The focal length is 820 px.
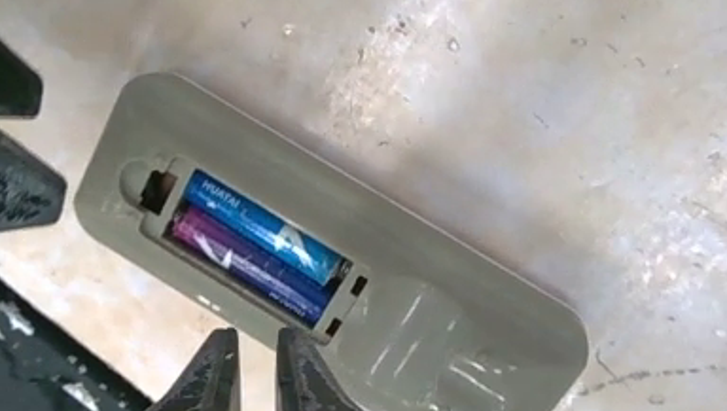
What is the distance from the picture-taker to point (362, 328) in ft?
0.649

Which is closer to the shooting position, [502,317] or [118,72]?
[502,317]

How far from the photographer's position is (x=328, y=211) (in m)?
0.196

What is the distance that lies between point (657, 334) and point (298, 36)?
11.6cm

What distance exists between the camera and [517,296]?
0.653ft

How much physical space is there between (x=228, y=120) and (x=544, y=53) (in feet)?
0.251

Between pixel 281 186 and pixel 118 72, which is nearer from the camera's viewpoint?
pixel 281 186

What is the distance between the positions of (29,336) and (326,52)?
126 millimetres

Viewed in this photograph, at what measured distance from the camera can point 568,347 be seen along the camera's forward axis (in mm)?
197

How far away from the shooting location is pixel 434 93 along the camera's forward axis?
0.674 ft

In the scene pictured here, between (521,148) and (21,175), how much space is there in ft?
0.382

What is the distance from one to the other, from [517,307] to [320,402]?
0.334 feet

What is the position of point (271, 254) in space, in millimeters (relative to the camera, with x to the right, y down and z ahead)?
(-23, 12, 201)

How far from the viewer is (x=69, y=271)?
235 millimetres

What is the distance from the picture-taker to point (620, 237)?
206 millimetres

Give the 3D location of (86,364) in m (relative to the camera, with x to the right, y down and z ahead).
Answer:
(-0.084, 0.048, 0.240)

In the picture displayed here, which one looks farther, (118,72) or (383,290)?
(118,72)

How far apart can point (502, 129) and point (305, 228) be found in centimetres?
5.4

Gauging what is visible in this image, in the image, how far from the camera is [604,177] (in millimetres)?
203

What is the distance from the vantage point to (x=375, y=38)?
0.205 metres

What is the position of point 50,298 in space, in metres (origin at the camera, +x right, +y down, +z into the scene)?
(-0.094, 0.028, 0.238)
